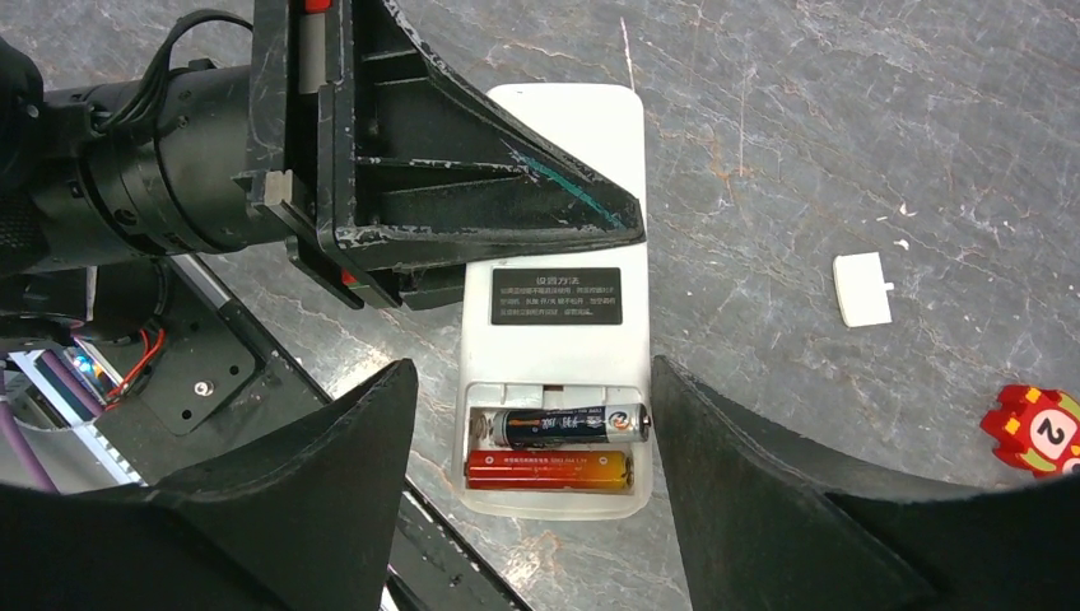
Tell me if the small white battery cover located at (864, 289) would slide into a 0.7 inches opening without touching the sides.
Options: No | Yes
No
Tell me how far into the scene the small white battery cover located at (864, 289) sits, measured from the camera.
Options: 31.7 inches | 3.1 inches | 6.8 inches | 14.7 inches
14.7 inches
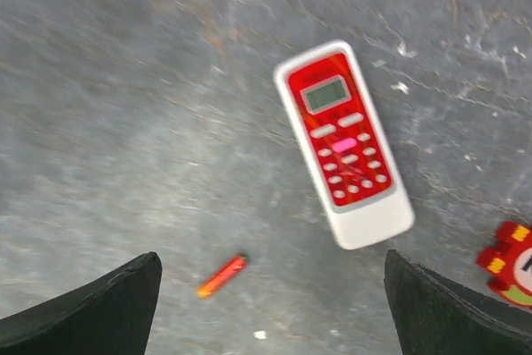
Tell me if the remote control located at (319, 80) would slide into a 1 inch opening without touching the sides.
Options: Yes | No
No
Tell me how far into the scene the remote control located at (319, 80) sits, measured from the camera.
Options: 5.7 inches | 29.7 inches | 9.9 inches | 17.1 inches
9.9 inches
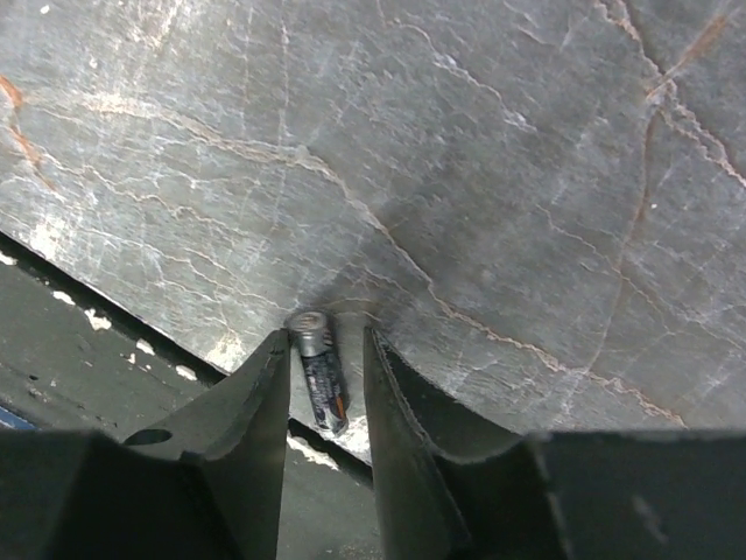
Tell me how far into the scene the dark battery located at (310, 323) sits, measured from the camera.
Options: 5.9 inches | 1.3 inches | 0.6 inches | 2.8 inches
5.9 inches
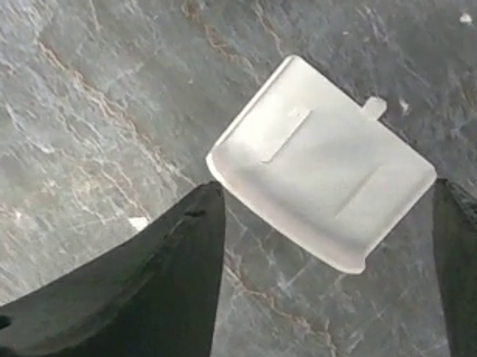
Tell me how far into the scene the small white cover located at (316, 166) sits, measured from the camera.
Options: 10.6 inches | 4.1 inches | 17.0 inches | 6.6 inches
6.6 inches
